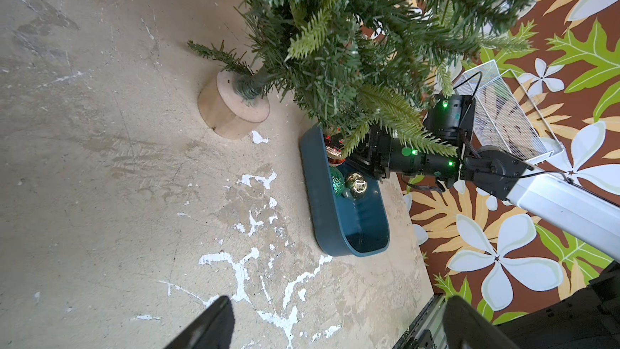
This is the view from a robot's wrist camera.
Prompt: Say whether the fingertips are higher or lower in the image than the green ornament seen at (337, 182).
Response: Lower.

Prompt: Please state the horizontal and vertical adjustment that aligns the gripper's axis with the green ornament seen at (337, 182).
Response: Left 0.005 meters, then down 0.102 meters.

